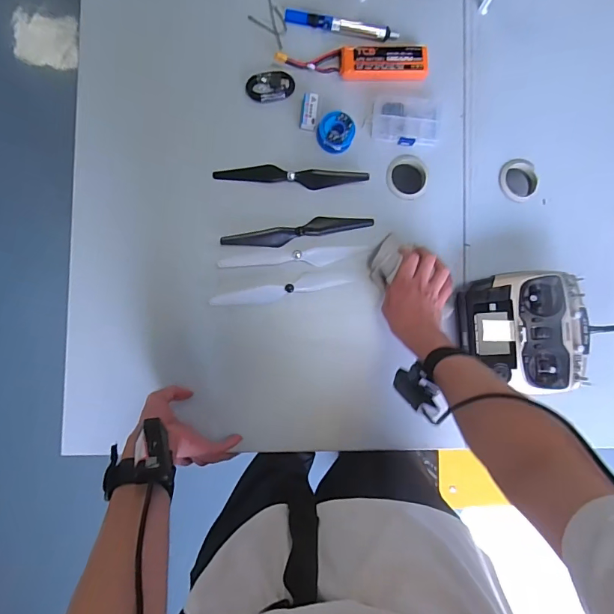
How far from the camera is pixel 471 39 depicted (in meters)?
0.686

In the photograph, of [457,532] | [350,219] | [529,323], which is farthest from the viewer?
[350,219]

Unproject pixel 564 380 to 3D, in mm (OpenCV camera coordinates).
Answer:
(366, 105, 599)

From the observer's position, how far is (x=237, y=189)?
63.6 centimetres

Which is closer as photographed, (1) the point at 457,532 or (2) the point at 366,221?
(1) the point at 457,532

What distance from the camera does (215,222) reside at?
62.3 cm

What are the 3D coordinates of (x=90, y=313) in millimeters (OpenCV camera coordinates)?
(-325, 10, 632)

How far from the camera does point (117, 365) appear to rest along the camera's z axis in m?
0.668

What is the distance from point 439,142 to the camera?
67.3 centimetres

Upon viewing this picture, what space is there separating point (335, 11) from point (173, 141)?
33.4cm

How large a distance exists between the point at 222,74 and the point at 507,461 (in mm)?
634

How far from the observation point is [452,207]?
0.681 metres

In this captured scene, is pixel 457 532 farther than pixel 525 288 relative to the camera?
No

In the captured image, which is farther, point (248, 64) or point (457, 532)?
point (248, 64)

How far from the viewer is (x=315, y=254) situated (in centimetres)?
64.7

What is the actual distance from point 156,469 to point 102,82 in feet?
1.700

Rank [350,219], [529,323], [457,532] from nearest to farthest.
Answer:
[457,532]
[529,323]
[350,219]

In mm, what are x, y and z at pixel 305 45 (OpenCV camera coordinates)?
(-3, -407, 655)

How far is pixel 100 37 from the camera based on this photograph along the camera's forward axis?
0.579 meters

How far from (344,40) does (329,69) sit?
0.175ft

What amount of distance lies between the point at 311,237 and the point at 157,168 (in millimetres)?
245

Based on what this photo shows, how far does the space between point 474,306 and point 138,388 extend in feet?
1.770

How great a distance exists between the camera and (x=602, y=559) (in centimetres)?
23.0
